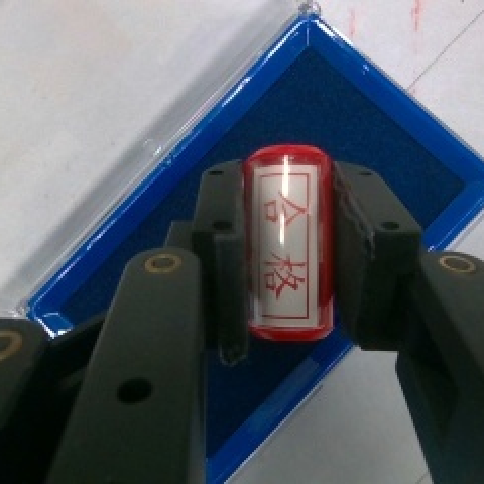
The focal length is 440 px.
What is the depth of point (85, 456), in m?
0.047
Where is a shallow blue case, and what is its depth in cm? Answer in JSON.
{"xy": [313, 95], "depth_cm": 13.9}
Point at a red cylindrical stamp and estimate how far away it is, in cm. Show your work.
Pixel: (287, 170)
Edges: (287, 146), (287, 339)
Size in the image = 339 − 146 = 193 px
Actual size ≈ 4.4 cm
Distance from the camera = focal length × actual size ÷ size in the image = 440 × 4.4 ÷ 193 = 10.0 cm
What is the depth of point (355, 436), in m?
0.146
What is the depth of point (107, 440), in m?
0.048
